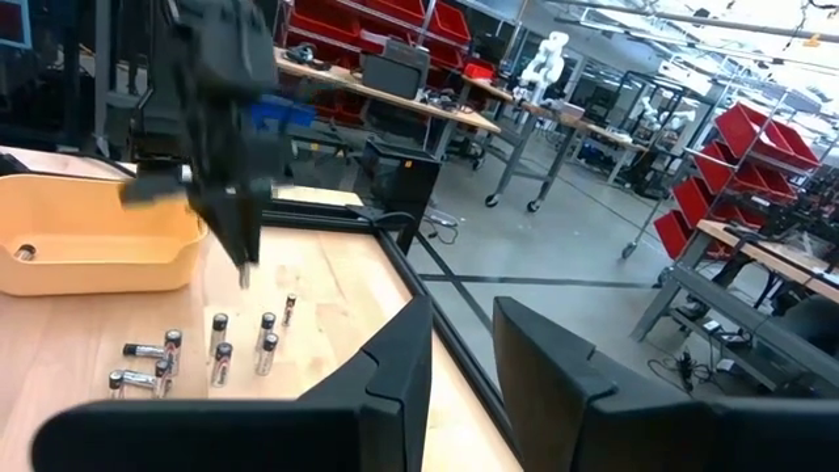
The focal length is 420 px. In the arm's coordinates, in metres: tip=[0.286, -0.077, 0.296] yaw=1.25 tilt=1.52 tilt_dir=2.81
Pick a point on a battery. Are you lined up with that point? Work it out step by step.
Battery: at (223, 349)
Spot straight below the gripper: below the picture
Gap right in the picture ≈ -0.133 m
Gap up in the picture ≈ 0.226 m
Picture right, in the arm's axes = (cos(yaw), sin(yaw)) = (cos(1.25), sin(1.25)) = (0.315, 0.949)
Picture up, in the arm's axes = (-sin(yaw), cos(yaw)) = (-0.949, 0.315)
Move = gap right × picture right + gap up × picture up = -0.133 × (0.315, 0.949) + 0.226 × (-0.949, 0.315) = (-0.256, -0.055) m
Goal = tip + move = (0.286, -0.077) + (-0.256, -0.055) = (0.030, -0.132) m
Distance to move = √((-0.256)² + (-0.055)²) = 0.262 m
Lined up (within 0.02 m)? 0.262 ≥ 0.02, so no
